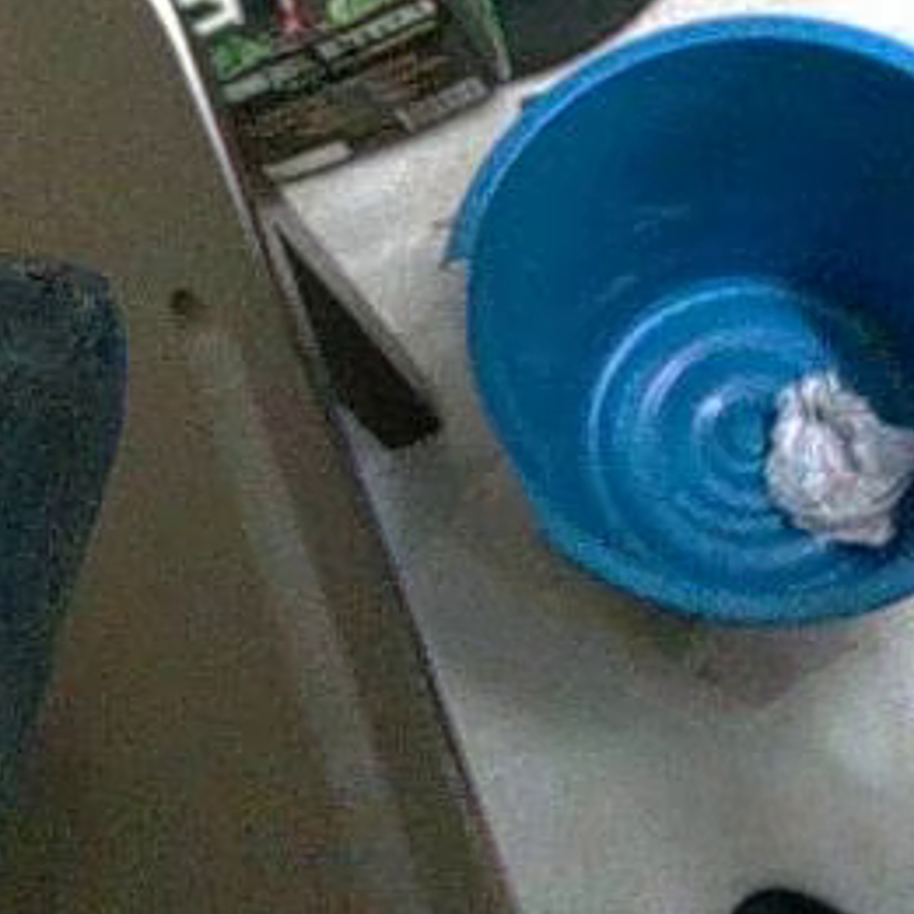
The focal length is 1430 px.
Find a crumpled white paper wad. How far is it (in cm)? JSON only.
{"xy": [849, 453], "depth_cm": 78.8}
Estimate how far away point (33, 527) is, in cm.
8.5
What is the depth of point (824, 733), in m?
0.75
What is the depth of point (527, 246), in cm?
69.9
